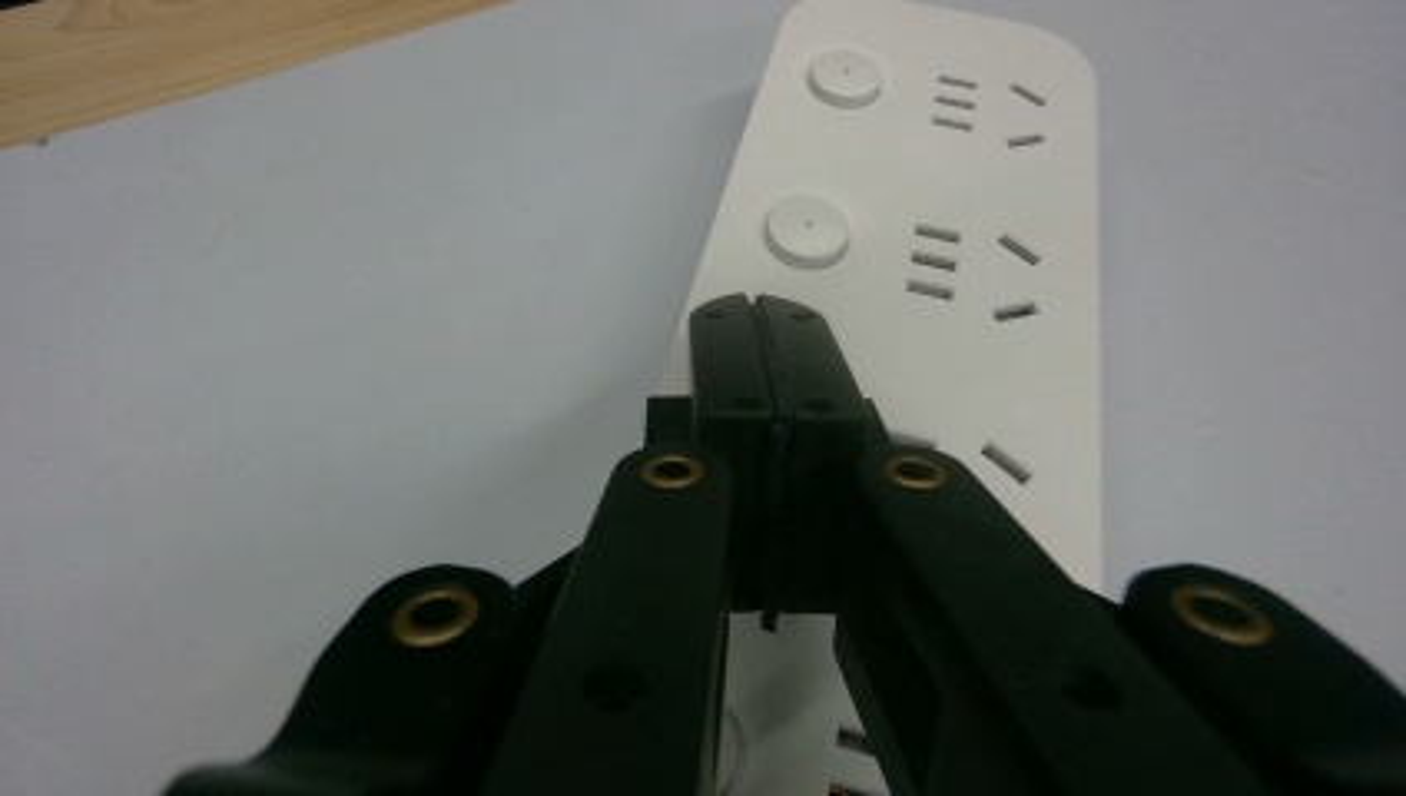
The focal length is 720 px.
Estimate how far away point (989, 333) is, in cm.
11.6
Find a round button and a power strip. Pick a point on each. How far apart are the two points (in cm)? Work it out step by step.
Round button: at (847, 81), depth ≈ 14.2 cm
Power strip: at (910, 207), depth ≈ 12.9 cm
Difference across the image ≈ 3.0 cm
Depth difference = 14.2 - 12.9 = 1.3 cm
Straight-line distance = sqrt(difference across the image^2 + depth difference^2) = sqrt(3.0^2 + 1.3^2) = 3.3 cm
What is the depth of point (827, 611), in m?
0.08
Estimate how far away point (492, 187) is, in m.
0.17
